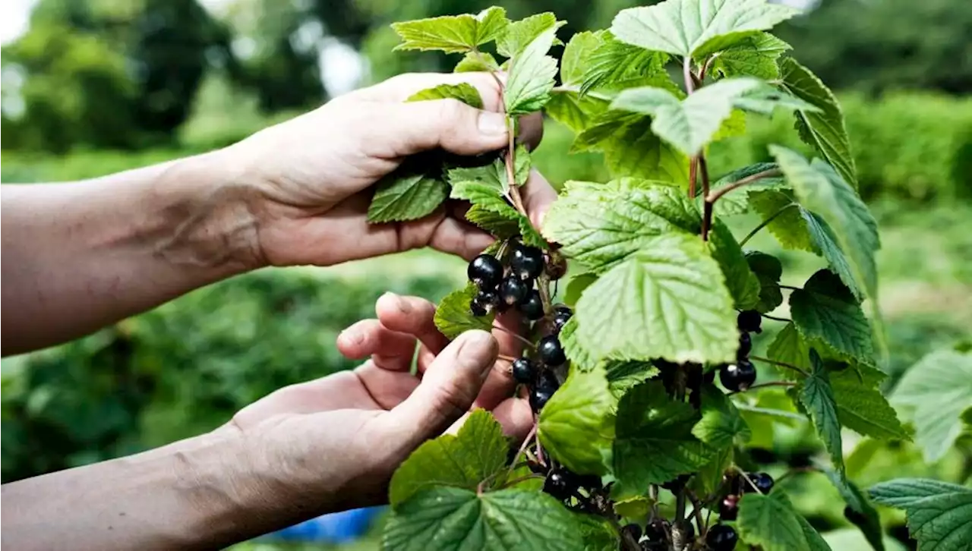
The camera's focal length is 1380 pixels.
Hey, how wide's the green leaf at [660, 306], in m? A rough figure will do. Answer in JSON.
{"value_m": 0.07}

Hey, how wide's the cluster of black berries at [509, 283], in m? A rough figure will do. Answer in JSON.
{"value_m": 0.04}

How much distance separates the camera from the cluster of black berries at [509, 283], in m? A rough figure will do. Answer in JSON.
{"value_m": 0.73}

